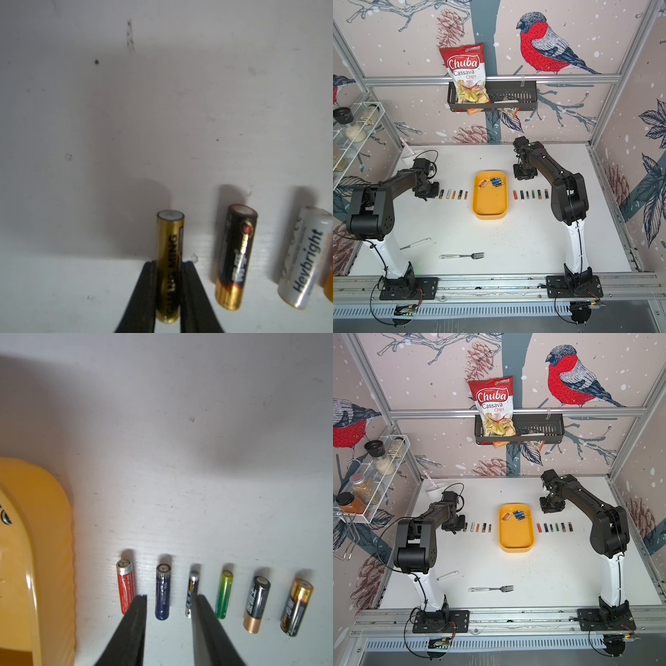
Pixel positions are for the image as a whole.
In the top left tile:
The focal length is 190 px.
Tip to tip, the black battery at 237,254 measures about 5 centimeters.
